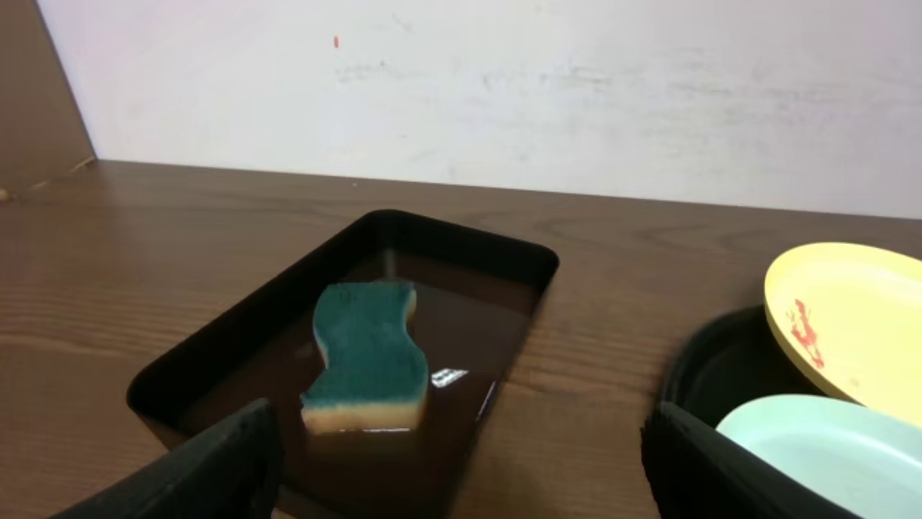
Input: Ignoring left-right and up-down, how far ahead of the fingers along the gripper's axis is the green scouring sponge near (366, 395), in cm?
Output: Close to 13.9 centimeters.
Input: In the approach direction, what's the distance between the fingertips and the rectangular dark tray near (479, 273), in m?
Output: 0.313 meters.
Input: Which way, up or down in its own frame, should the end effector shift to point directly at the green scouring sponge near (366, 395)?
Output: To aim directly at the green scouring sponge near (366, 395), the end effector must shift, in its own frame, down.
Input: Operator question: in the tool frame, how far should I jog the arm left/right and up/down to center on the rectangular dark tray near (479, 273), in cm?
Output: The gripper should go 1.3 centimeters to the right and 12.9 centimeters down.
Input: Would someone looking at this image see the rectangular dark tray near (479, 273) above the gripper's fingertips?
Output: Yes.
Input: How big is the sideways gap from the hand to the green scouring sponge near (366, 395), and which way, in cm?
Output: Probably 5.7 centimeters to the left.
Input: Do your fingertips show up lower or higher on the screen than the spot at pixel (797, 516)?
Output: In the camera image, the fingertips appear higher than the spot at pixel (797, 516).
